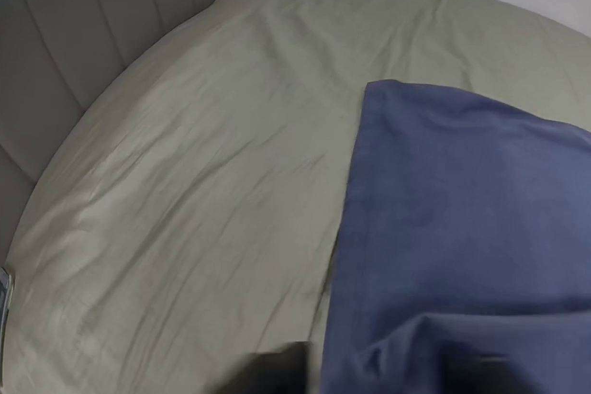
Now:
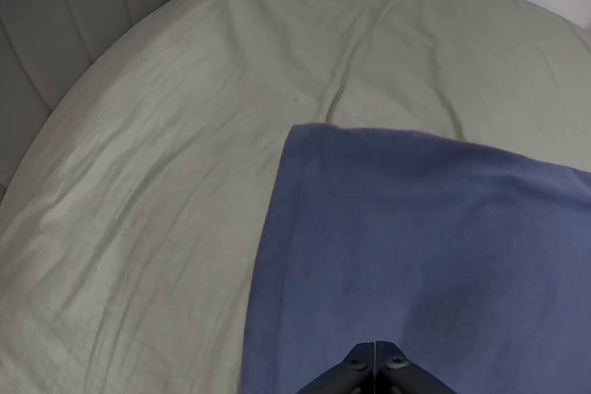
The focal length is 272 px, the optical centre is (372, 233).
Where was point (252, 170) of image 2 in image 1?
[305, 181]
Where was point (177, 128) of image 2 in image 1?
[225, 137]
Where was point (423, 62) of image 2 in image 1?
[457, 83]
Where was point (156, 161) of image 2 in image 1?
[204, 167]
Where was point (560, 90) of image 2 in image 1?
[583, 110]
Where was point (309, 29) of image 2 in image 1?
[348, 47]
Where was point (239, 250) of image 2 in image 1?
[294, 255]
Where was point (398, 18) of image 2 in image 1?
[430, 39]
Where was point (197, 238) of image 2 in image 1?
[251, 242]
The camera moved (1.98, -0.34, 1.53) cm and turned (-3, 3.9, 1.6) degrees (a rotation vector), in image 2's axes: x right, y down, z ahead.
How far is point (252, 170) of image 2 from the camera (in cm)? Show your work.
In image 1: (305, 181)
Lens distortion: too large to triangulate
Estimated depth ≈ 18.3 cm
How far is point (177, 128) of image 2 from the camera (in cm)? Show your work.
In image 1: (225, 137)
Lens distortion: too large to triangulate
Estimated depth ≈ 19.5 cm
